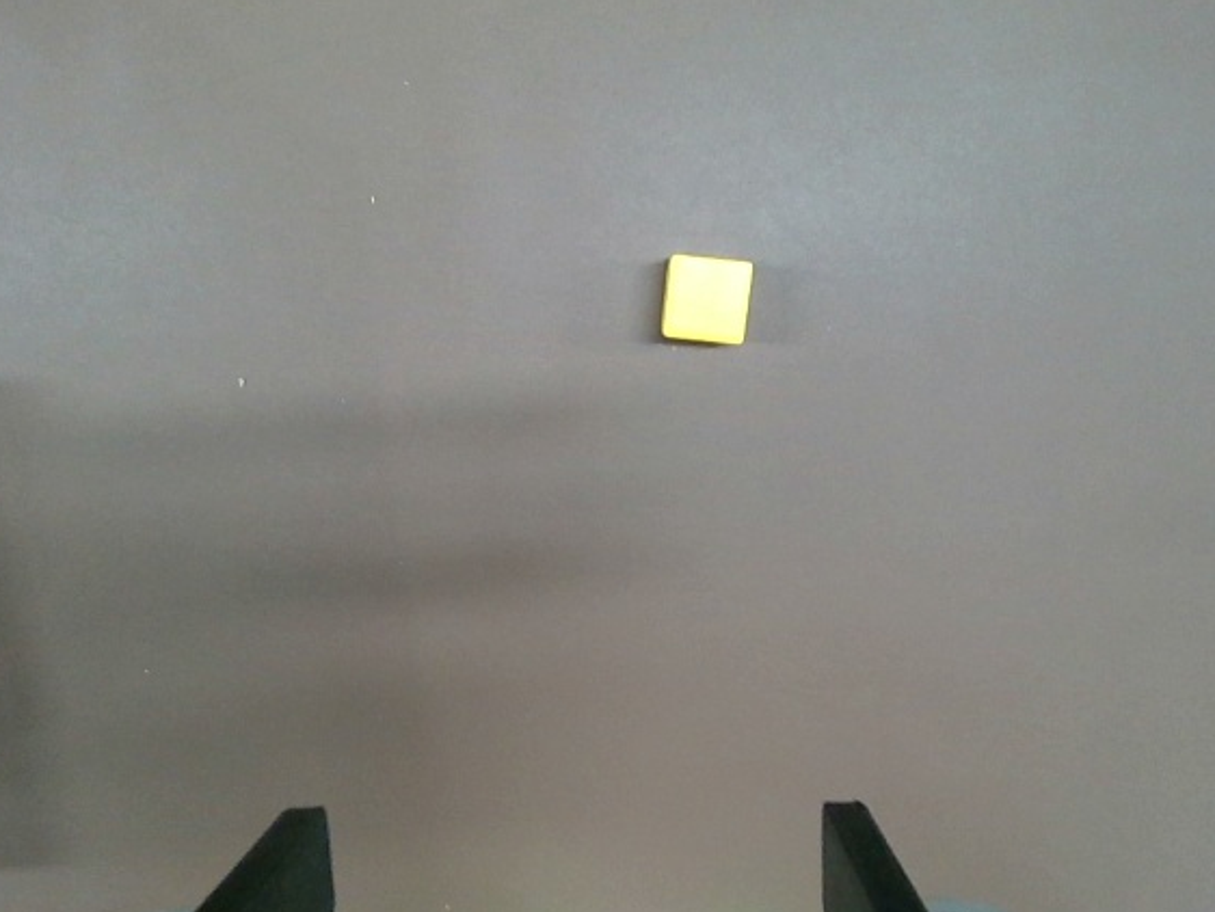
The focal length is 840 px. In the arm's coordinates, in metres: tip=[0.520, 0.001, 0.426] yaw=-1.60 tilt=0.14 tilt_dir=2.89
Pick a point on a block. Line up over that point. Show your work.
Block: at (708, 301)
Where the gripper would land: (629, 445)
Offset right in the image ≈ 0.051 m
Offset up in the image ≈ 0.098 m
Image right, in the arm's axes = (cos(yaw), sin(yaw)) = (cos(-1.60), sin(-1.60)) = (-0.029, -1.000)
Image up, in the arm's axes = (-sin(yaw), cos(yaw)) = (1.000, -0.029)
Move = offset right × image right + offset up × image up = 0.051 × (-0.029, -1.000) + 0.098 × (1.000, -0.029) = (0.097, -0.054) m
Goal = tip + move = (0.520, 0.001) + (0.097, -0.054) = (0.617, -0.053) m
Distance to move = √(0.097² + (-0.054)²) = 0.111 m
Lined up before moving (within 0.02 m)? 0.111 ≥ 0.02, so no
